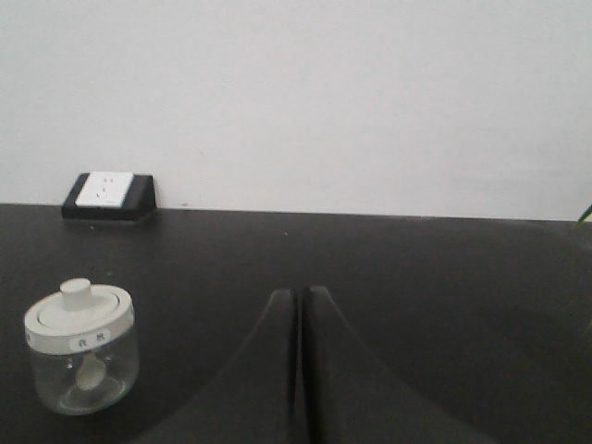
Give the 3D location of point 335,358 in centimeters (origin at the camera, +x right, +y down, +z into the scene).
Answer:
(0.7, 2.8, 8.4)

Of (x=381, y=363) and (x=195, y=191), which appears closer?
(x=381, y=363)

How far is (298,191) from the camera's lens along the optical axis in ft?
2.94

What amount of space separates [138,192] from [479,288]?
0.62 metres

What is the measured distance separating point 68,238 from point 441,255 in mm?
605

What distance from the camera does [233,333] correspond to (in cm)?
49.4

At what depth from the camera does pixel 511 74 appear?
0.79 meters

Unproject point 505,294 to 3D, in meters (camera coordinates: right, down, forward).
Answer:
(0.266, 0.111, 0.584)

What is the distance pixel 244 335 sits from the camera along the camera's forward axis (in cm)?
49.2

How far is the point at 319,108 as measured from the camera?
840mm

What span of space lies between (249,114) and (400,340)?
1.729 ft

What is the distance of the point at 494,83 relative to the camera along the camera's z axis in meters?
0.80

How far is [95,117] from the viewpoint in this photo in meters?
0.89

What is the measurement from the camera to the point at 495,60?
31.05 inches

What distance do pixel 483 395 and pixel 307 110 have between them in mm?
577

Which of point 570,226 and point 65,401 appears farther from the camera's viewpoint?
point 570,226

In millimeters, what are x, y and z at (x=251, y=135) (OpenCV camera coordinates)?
(-84, -137, 869)

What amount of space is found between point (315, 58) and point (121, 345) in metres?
0.60

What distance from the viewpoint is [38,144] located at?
92.1cm

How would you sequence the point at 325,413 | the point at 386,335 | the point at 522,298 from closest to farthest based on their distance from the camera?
the point at 325,413 → the point at 386,335 → the point at 522,298

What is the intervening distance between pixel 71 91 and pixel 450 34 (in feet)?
2.29

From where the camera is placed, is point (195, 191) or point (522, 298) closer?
point (522, 298)

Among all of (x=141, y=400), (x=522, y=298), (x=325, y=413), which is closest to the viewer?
(x=325, y=413)
